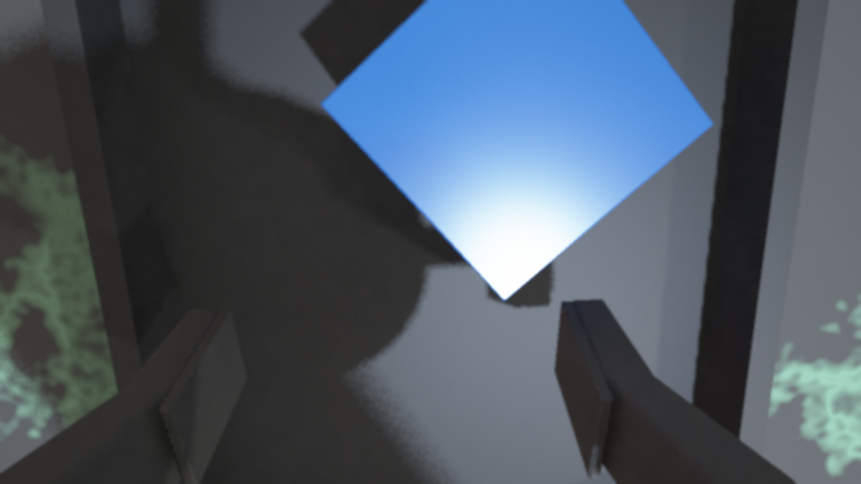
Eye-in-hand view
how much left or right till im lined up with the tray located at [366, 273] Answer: Left 1.0 cm
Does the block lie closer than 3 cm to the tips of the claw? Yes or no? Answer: No
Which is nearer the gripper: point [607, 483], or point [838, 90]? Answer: Point [607, 483]
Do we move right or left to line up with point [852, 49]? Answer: Right
